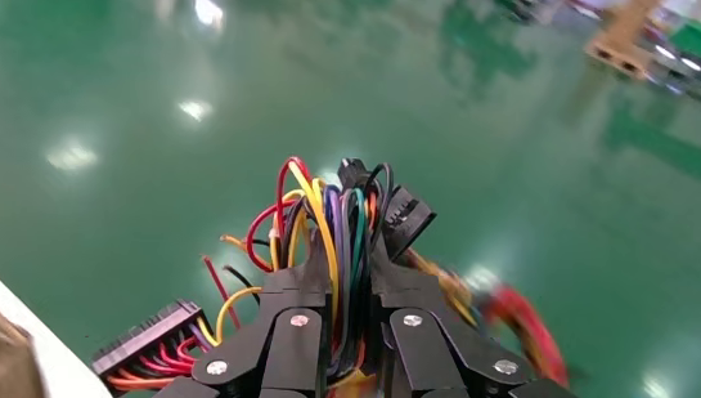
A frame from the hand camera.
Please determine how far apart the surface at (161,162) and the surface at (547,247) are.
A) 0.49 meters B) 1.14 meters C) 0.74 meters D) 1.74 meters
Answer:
D
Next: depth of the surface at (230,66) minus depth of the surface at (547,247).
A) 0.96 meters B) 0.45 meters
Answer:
B
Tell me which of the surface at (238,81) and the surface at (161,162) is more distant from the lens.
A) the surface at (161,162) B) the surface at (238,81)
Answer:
B
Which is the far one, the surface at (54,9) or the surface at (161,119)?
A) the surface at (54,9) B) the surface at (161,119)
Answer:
A
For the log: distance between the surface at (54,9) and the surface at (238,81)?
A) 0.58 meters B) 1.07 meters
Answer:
B
